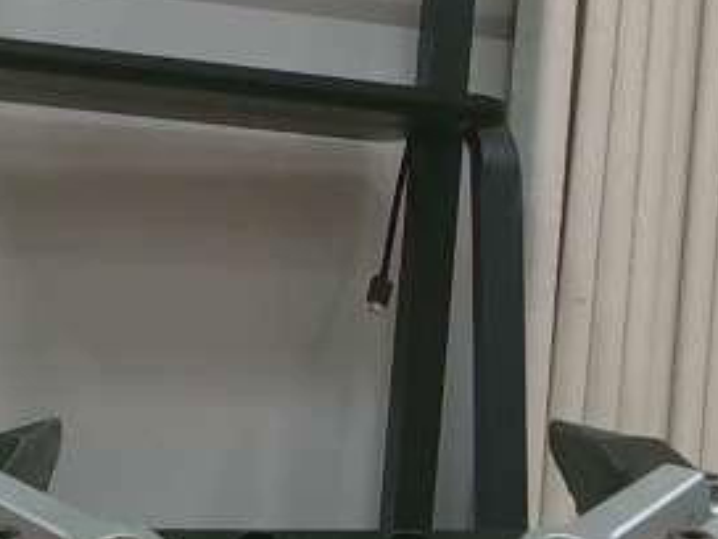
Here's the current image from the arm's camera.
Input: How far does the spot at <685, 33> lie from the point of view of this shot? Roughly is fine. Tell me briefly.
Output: The spot at <685, 33> has a depth from the camera of 105 cm.
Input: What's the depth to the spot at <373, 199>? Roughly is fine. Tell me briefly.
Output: The spot at <373, 199> lies at roughly 112 cm from the camera.
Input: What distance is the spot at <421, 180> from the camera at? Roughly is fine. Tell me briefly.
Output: Along the camera's viewing axis, the spot at <421, 180> is 101 cm out.
